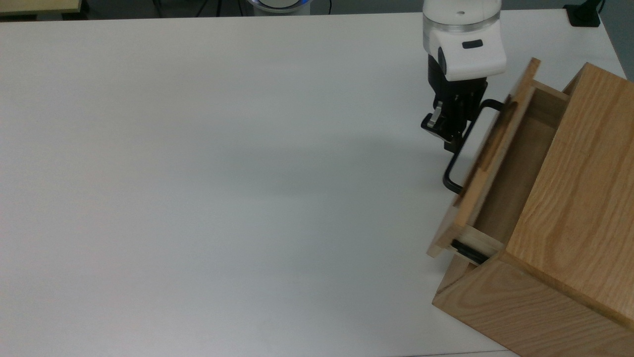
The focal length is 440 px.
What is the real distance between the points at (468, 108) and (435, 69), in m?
0.096
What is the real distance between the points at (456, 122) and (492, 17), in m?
0.161
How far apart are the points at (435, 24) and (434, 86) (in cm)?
9.1
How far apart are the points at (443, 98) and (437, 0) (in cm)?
13.3
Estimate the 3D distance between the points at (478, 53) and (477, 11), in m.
0.047
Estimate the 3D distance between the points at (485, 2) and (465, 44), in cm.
4.7
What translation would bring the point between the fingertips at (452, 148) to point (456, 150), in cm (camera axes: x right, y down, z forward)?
0.2, 0.4, -1.4
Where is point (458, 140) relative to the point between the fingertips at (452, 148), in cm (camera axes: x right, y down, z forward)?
0.2, -1.1, -2.5
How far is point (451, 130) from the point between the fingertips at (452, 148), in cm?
5.4
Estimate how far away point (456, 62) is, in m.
0.481
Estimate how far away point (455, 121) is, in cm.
61.8
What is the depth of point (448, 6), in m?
0.486
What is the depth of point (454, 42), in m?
0.493
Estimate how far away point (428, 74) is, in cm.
58.5
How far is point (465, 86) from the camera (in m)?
0.556
